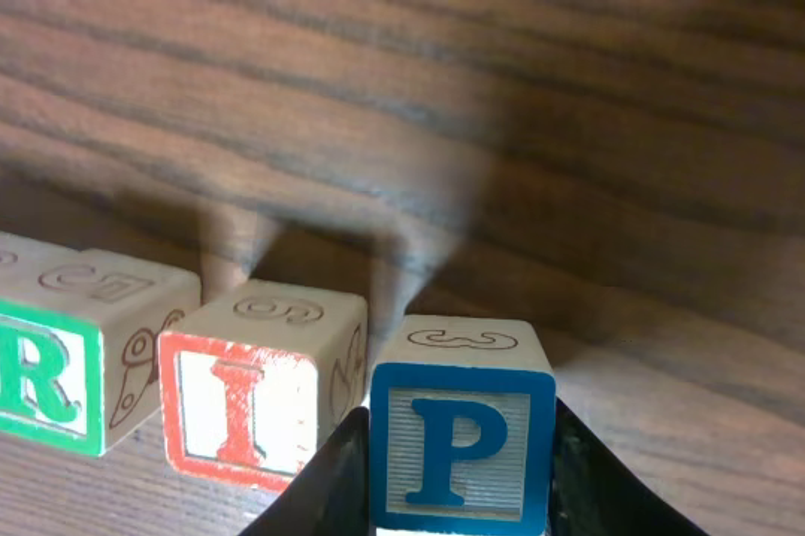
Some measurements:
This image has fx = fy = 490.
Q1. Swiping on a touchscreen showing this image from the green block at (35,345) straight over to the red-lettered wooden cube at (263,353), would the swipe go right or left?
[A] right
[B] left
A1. A

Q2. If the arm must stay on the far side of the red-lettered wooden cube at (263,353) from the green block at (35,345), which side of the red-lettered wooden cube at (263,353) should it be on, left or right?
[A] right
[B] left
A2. A

